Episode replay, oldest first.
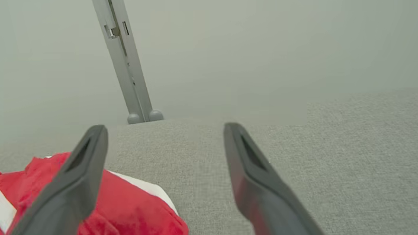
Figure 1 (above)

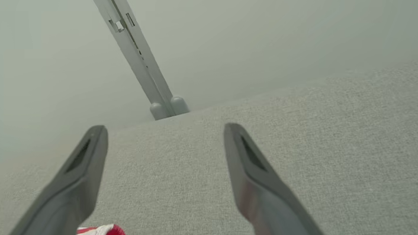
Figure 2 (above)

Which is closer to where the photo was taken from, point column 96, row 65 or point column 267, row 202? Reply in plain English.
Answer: Point column 96, row 65 and point column 267, row 202 differ in depth, and the closer of them is point column 267, row 202.
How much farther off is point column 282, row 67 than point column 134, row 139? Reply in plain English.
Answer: Point column 282, row 67 is farther from the camera than point column 134, row 139 by 293 millimetres.
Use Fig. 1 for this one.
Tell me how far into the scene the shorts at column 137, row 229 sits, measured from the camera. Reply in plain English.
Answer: The shorts at column 137, row 229 lies at roughly 219 millimetres from the camera.
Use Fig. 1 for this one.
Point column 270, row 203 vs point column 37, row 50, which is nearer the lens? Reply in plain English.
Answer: Depth-wise, of point column 270, row 203 and point column 37, row 50, the nearer is point column 270, row 203.
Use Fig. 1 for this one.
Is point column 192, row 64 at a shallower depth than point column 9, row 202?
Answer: no
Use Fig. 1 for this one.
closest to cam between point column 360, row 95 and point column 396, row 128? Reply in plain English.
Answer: For point column 360, row 95 versus point column 396, row 128, closer to the camera is point column 396, row 128.
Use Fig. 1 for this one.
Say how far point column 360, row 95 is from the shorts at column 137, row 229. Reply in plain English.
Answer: The vector from point column 360, row 95 to the shorts at column 137, row 229 has a length of 389 millimetres.
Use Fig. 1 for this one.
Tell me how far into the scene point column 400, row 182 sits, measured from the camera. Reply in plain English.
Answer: From where the picture was taken, point column 400, row 182 is about 300 millimetres away.
